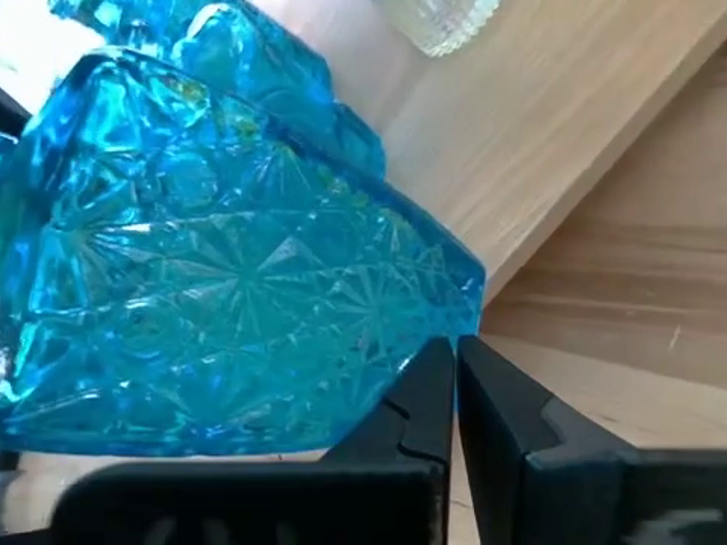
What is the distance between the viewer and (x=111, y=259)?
90 millimetres

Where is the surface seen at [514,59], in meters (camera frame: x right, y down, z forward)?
(0.056, -0.078, 0.177)

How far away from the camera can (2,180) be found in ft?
0.289

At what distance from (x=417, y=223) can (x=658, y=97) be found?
9.1cm

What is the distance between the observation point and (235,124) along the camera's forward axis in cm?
9.3

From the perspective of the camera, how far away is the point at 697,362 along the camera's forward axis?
6.09 inches

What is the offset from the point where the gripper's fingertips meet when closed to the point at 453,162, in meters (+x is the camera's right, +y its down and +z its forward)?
(0.015, -0.061, 0.078)

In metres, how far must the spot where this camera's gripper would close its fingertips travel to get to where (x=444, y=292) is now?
0.016

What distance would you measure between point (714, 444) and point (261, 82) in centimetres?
18.4

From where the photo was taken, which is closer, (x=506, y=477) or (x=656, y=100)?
(x=506, y=477)

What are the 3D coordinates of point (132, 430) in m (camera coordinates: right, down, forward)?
(-0.042, 0.029, 0.094)

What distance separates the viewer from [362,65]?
0.779 feet

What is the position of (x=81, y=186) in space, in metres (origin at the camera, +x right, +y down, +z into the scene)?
(-0.047, -0.014, 0.086)

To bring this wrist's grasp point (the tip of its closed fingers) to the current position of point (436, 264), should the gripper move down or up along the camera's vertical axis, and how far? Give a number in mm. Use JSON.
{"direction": "up", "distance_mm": 21}

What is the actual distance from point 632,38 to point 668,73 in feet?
0.062

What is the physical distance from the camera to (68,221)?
8.7 centimetres

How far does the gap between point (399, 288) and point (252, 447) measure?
45mm

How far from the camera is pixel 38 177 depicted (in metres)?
0.086

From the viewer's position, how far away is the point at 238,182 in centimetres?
9.5

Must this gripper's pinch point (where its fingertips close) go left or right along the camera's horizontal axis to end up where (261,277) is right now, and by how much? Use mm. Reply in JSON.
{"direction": "left", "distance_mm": 40}

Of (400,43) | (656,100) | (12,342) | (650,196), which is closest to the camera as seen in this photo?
(12,342)

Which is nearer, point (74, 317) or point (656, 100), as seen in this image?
point (74, 317)

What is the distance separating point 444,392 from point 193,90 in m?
0.068

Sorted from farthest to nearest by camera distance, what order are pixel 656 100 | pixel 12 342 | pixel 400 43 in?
pixel 400 43 → pixel 656 100 → pixel 12 342

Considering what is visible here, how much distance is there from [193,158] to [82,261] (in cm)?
2.6

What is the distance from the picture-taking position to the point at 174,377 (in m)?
0.095
